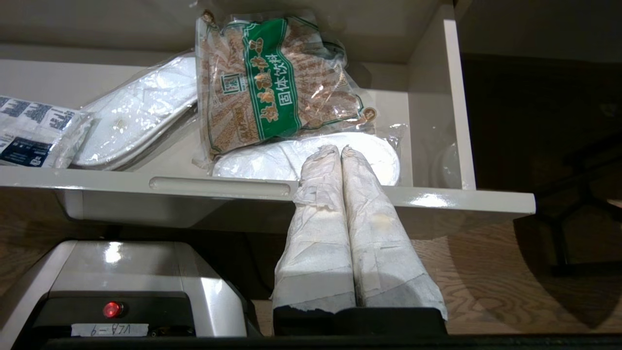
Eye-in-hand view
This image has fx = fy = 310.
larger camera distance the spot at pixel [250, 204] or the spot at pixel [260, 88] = The spot at pixel [260, 88]
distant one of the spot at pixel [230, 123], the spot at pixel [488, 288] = The spot at pixel [488, 288]
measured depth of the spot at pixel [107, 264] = 56.6cm
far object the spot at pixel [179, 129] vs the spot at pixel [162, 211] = The spot at pixel [179, 129]
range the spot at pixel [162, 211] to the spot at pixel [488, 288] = 90.3cm
